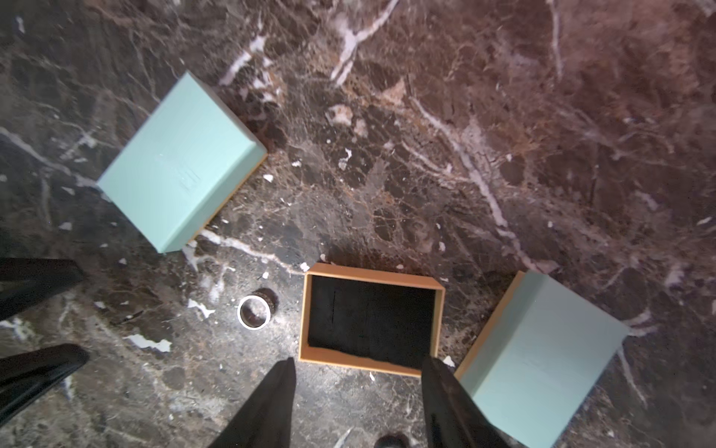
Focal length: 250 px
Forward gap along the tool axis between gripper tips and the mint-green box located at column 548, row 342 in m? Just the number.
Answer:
0.031
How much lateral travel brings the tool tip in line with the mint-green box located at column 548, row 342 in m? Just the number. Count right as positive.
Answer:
+0.101
